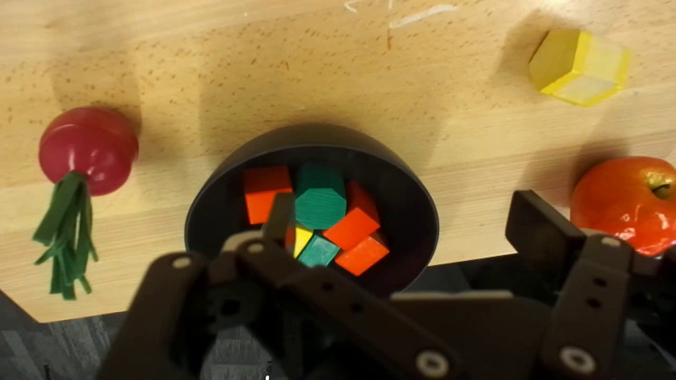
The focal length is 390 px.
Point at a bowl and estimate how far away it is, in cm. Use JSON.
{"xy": [412, 218], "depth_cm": 28.9}
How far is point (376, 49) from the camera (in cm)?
24.9
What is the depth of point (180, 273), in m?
0.098
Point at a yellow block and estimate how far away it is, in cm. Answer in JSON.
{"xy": [578, 66], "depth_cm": 22.5}
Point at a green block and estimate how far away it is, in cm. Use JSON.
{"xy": [320, 183], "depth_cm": 26.5}
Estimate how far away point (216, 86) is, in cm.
25.6
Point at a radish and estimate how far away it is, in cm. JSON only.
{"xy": [87, 141], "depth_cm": 22.4}
